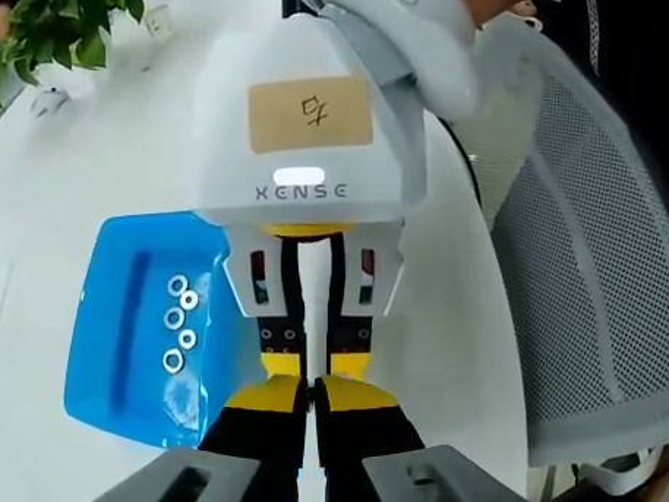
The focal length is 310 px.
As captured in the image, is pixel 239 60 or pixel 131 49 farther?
pixel 131 49

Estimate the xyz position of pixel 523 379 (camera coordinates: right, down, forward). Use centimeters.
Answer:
(17.3, 11.8, 22.6)

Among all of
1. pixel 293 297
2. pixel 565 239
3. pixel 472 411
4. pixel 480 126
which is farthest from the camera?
pixel 480 126

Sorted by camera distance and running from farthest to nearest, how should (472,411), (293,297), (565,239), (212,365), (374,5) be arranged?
1. (565,239)
2. (472,411)
3. (212,365)
4. (293,297)
5. (374,5)

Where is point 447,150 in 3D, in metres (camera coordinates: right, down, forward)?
(0.128, -0.111, 0.318)

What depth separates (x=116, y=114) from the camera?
368 millimetres

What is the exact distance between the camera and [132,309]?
0.22m

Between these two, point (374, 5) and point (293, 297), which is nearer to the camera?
point (374, 5)

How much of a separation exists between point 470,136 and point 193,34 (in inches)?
23.73

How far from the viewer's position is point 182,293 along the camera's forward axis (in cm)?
23.3

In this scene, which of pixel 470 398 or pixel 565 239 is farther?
pixel 565 239

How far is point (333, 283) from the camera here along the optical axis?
15.2cm

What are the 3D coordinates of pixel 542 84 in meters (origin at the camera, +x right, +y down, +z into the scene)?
(0.227, -0.172, 0.239)

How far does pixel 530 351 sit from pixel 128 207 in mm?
430

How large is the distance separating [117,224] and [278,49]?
0.23 metres

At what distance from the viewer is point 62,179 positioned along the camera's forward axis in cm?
30.5

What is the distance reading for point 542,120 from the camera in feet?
0.83

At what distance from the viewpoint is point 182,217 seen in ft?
0.69

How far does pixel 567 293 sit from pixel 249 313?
254 millimetres

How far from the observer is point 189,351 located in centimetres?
21.2

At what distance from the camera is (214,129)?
61 mm

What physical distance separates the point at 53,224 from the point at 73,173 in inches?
3.45

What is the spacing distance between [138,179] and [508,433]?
444mm
